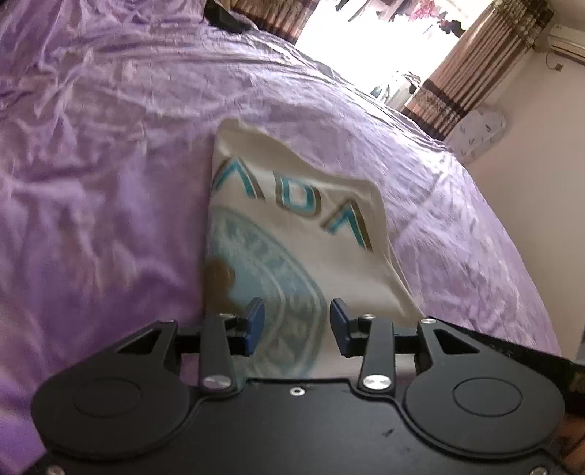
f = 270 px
What distance separates the spot at pixel (x=355, y=29) from the camera?
2.10 m
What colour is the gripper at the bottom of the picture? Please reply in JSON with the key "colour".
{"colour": "black"}
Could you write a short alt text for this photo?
A black gripper is positioned over a pale garment spread on a patterned bed.
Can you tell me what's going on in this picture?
A two-fingered gripper is held above a light-coloured piece of clothing laid out on a bed, with a bright window and curtains in the background.
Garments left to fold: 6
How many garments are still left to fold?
There are 6 garments left to fold.
What distance separates the cream T-shirt located at (x=304, y=234) from the camera?
0.29 m
Estimate depth: the purple bedspread located at (x=102, y=190).
0.20 m
Please tell me the depth of the spot at pixel (x=390, y=78) as seen from the camera.
2.23 m
